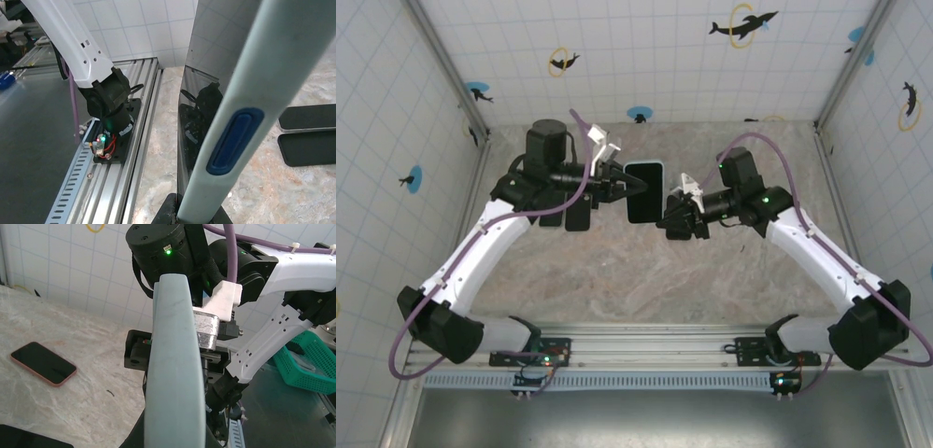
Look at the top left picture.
<question>am i left of the phone case at (322,148)
A) No B) Yes</question>
<answer>B</answer>
<question>In the image, to point at the blue side button at (235,143), up or down for the end effector?
A) up B) down</question>
<answer>A</answer>
<question>Does the TCP fall short of the phone case at (322,148) after 40 cm along its heading?
A) Yes B) No</question>
<answer>B</answer>
<question>Sideways move to line up with the blue side button at (235,143), please. Give it in centimeters.</question>
<answer>0.8 cm to the right</answer>
